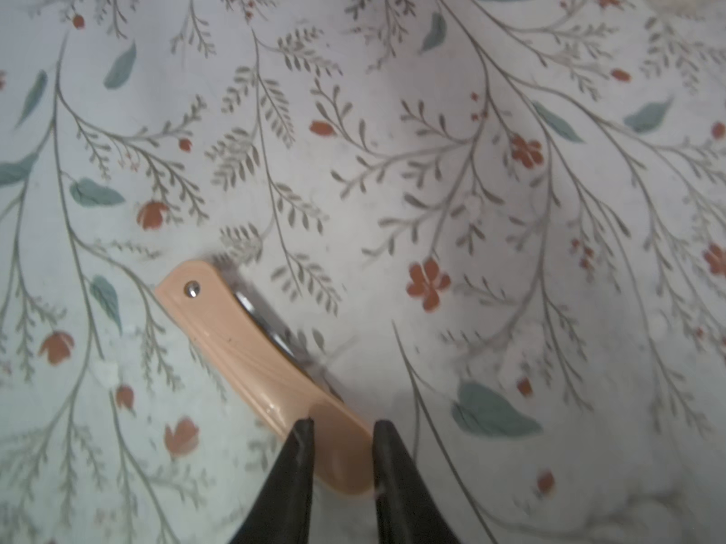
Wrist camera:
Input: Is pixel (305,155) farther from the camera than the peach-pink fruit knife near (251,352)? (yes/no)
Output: Yes
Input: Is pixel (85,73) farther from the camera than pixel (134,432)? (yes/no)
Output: Yes
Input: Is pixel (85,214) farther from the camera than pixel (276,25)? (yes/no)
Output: No
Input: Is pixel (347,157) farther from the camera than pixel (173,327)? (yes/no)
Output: Yes
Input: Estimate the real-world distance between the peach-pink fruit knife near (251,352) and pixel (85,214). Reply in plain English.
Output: It comes to 3.6 in.
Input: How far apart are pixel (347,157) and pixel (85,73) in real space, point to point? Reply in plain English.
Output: Roughly 5.1 in.
